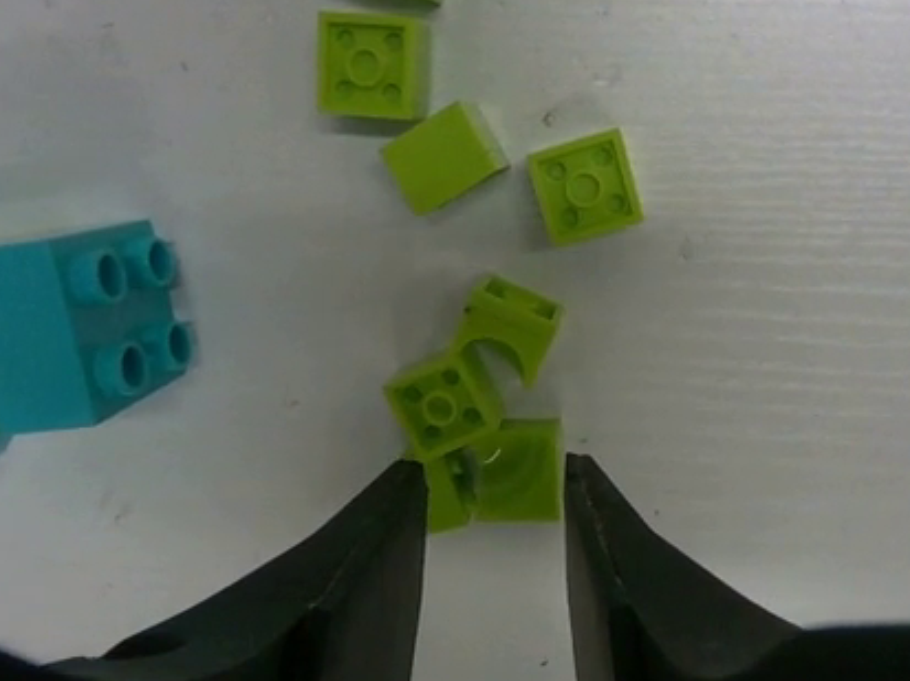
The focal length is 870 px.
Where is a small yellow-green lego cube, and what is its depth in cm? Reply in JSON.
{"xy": [375, 58], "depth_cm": 14.2}
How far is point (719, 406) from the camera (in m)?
0.163
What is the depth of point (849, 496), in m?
0.165
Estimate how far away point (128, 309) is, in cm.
15.5
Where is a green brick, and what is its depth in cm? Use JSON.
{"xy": [448, 153], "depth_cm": 14.1}
